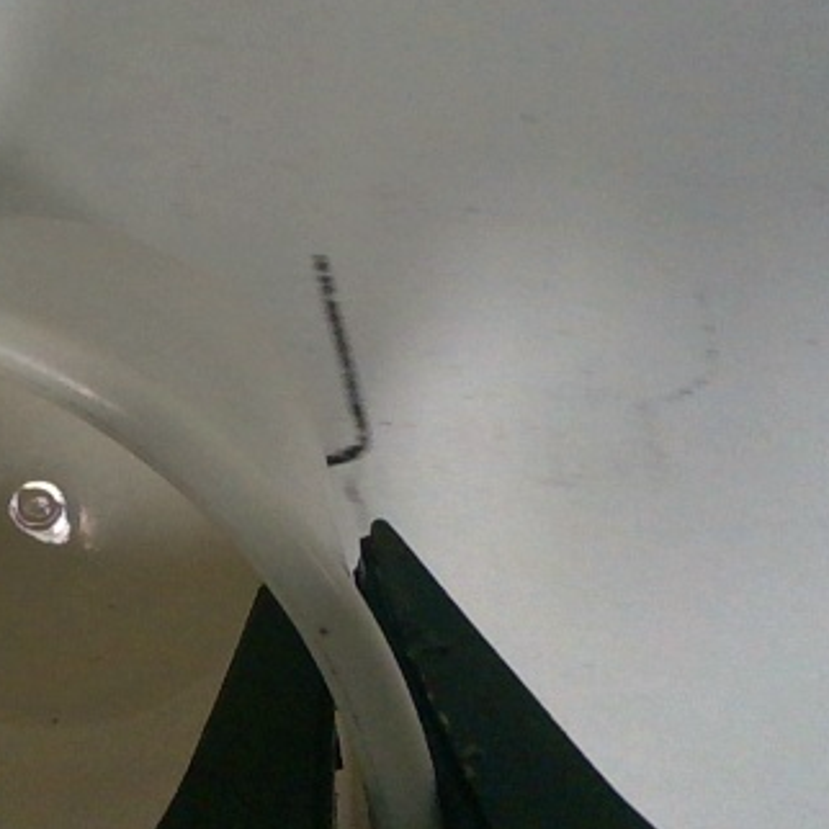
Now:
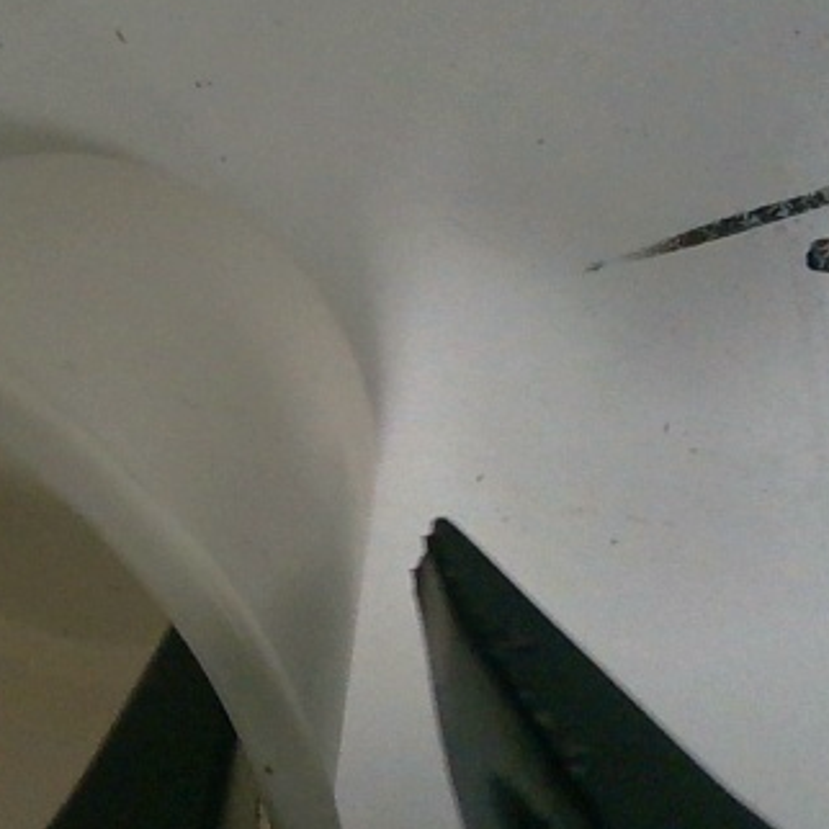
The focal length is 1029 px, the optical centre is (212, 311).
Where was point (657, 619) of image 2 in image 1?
hidden
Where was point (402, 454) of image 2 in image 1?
hidden
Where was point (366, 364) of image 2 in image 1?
out of view
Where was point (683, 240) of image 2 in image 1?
hidden
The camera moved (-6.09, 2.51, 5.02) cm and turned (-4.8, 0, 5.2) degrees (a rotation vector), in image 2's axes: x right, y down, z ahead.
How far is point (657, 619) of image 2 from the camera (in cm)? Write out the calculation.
Match in image 1: hidden, so can't triangulate
Depth by eye ≈ 14.6 cm
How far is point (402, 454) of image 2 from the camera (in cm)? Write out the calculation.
Match in image 1: hidden, so can't triangulate
Depth by eye ≈ 15.1 cm
